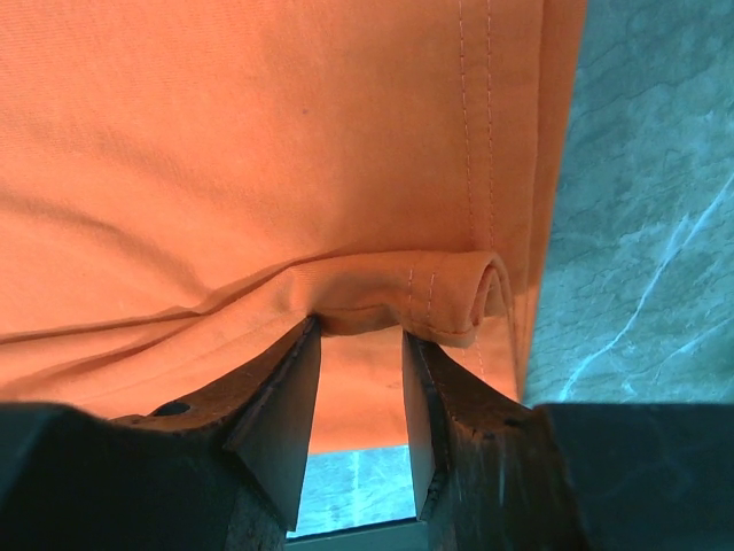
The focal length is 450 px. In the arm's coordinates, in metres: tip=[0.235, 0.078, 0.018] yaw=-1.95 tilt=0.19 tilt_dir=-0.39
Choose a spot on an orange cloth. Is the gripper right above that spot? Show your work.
Orange cloth: pixel (227, 169)
Spot straight below the gripper: (360, 328)
Error right in the picture ≈ -0.034 m
Error up in the picture ≈ 0.055 m
Picture right, in the arm's axes = (cos(yaw), sin(yaw)) = (cos(-1.95), sin(-1.95)) = (-0.370, -0.929)
Picture up, in the arm's axes = (-sin(yaw), cos(yaw)) = (0.929, -0.370)
Move = error right × picture right + error up × picture up = -0.034 × (-0.370, -0.929) + 0.055 × (0.929, -0.370) = (0.064, 0.011) m
Goal = tip + move = (0.235, 0.078) + (0.064, 0.011) = (0.299, 0.089) m
Length of the move = √(0.064² + 0.011²) = 0.065 m
Lined up (within 0.02 m)? 0.065 ≥ 0.02, so no
